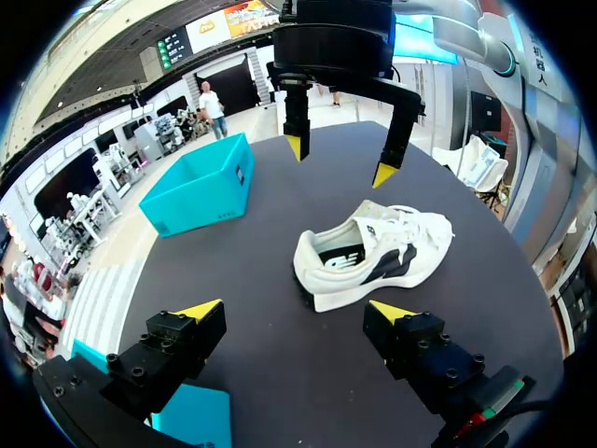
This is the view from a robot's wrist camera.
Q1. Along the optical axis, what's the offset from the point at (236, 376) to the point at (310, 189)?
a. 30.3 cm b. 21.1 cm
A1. a.

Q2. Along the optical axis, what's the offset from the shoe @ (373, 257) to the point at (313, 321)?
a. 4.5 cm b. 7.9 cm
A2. a.

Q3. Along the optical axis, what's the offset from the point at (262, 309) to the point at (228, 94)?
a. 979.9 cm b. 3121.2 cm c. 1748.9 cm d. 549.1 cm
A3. d.

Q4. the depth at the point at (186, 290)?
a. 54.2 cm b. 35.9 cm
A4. b.

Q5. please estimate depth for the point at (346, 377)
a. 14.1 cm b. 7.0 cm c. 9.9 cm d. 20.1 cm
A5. d.

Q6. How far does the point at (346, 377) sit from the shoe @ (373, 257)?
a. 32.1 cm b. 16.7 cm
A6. b.

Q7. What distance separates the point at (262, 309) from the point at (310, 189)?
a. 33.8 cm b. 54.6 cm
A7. a.

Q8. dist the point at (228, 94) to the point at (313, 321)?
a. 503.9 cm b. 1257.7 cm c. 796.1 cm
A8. c.

